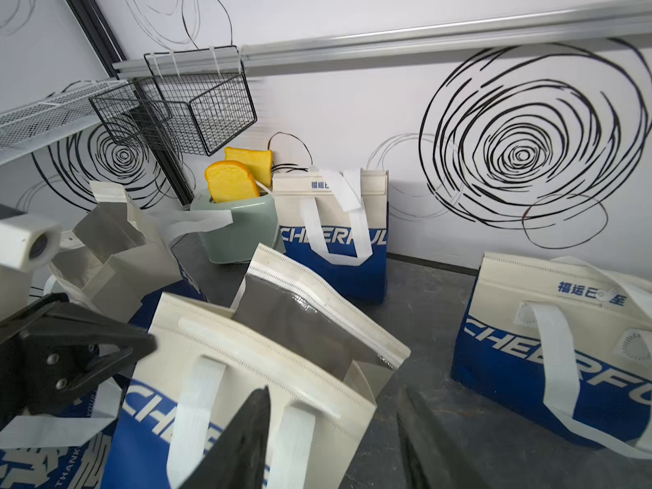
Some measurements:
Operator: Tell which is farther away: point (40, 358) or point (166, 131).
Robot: Point (166, 131).
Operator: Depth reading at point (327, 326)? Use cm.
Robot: About 28.0 centimeters.
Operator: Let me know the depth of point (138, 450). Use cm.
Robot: About 24.0 centimeters.
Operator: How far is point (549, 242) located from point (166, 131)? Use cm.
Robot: About 93.3 centimeters.
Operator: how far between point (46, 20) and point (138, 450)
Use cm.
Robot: About 79.9 centimeters.
